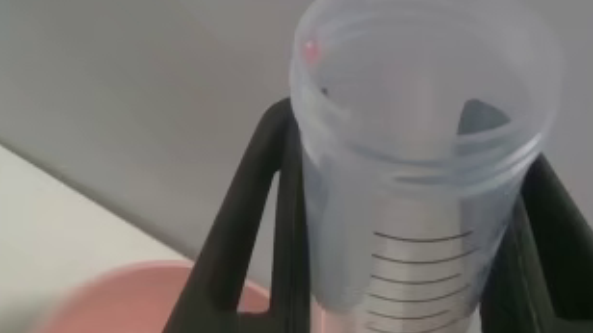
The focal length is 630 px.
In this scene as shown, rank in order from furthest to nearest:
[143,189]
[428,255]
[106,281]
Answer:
1. [143,189]
2. [106,281]
3. [428,255]

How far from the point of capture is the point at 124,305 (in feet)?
0.85

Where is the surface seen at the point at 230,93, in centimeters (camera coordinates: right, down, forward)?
(-3.0, -3.4, 29.1)

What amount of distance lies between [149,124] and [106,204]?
6.8cm

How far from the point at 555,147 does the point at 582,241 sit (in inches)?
8.07

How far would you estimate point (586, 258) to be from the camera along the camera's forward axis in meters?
0.09

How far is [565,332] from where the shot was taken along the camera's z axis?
75mm

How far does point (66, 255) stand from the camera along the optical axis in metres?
0.32

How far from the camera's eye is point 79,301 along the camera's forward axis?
0.767 feet

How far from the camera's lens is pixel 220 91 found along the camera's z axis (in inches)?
11.47

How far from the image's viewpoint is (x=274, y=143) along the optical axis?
0.11 m

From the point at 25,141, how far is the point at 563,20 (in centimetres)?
26.9

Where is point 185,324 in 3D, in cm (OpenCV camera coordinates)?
(-1.3, 1.9, 7.8)

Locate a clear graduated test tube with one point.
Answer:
[418, 179]

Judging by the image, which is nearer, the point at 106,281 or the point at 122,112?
the point at 106,281

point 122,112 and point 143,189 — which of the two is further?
point 143,189

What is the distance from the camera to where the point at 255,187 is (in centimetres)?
10.2

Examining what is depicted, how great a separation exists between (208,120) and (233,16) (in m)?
0.06
